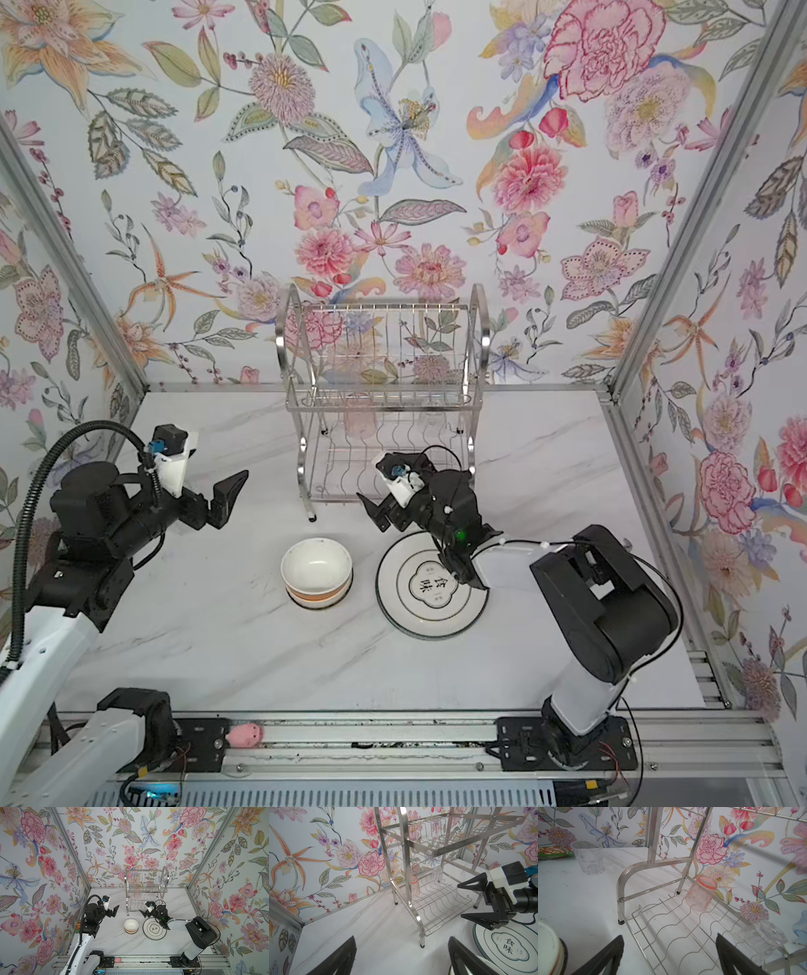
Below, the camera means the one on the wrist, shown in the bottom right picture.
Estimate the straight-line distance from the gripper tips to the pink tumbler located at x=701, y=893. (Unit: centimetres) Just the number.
17.7

